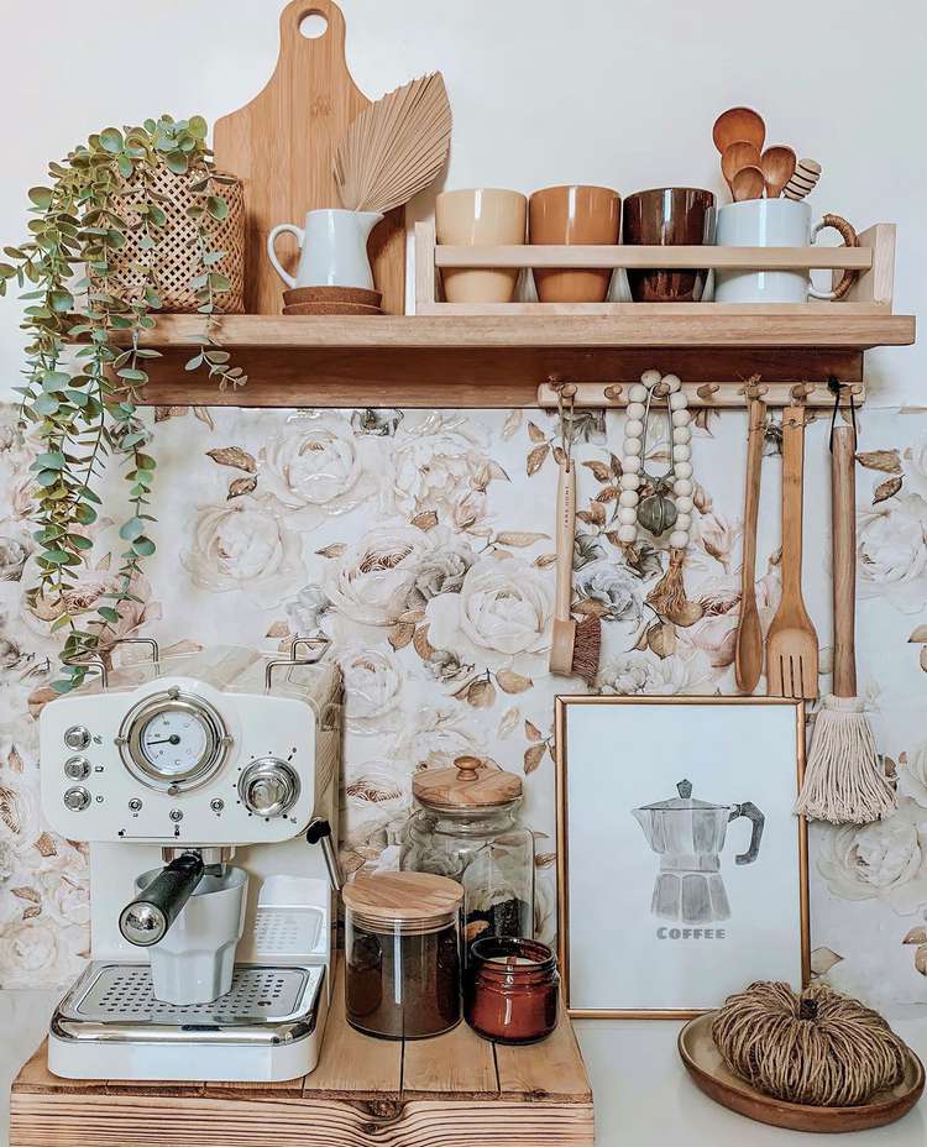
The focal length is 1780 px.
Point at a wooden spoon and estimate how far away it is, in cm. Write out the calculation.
Pixel: (749, 564)
Opposite edges: (747, 692), (757, 398)
Size in the image = √((757 − 747)² + (692 − 398)²) = 294 px
True size ≈ 27.0 cm
Distance = focal length × true size ÷ size in the image = 1780 × 27.0 ÷ 294 = 163.5 cm
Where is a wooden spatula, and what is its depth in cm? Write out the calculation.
Pixel: (791, 608)
Opposite edges: (791, 695), (794, 406)
Size in the image = √((794 − 791)² + (695 − 406)²) = 289 px
True size ≈ 26.5 cm
Distance = focal length × true size ÷ size in the image = 1780 × 26.5 ÷ 289 = 163.2 cm
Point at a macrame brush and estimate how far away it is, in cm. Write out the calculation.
Pixel: (843, 713)
Opposite edges: (843, 428), (843, 821)
Size in the image = 821 − 428 = 393 px
True size ≈ 35.9 cm
Distance = focal length × true size ÷ size in the image = 1780 × 35.9 ÷ 393 = 162.6 cm
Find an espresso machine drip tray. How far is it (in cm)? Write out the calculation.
Pixel: (193, 1022)
Opposite edges: (57, 1010), (317, 1005)
Size in the image = √((317 − 57)² + (1010 − 1005)²) = 260 px
True size ≈ 20.3 cm
Distance = focal length × true size ÷ size in the image = 1780 × 20.3 ÷ 260 = 139.0 cm
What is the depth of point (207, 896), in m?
1.395
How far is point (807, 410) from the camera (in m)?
1.638
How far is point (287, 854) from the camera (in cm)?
149.1
